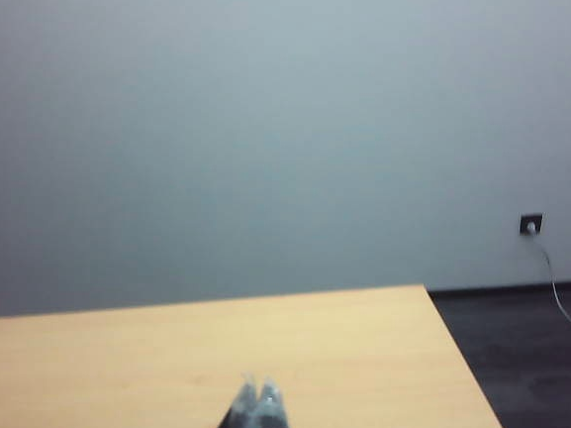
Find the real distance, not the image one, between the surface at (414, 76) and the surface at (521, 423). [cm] 127.2 cm.
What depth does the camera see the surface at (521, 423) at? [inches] 56.4 in.
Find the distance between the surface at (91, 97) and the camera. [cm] 168.9 cm.
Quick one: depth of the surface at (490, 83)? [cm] 175.5 cm.
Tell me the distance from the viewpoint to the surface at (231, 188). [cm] 186.8 cm.
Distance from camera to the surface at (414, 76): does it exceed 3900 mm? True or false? False.
